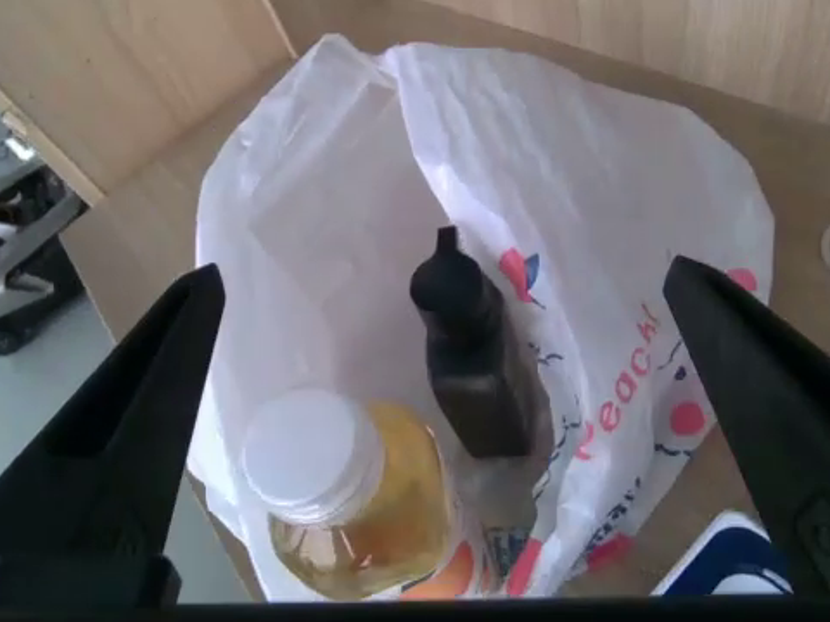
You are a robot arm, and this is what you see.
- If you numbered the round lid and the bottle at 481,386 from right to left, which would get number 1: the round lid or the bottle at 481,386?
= the bottle
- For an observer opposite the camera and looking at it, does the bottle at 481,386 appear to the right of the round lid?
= no
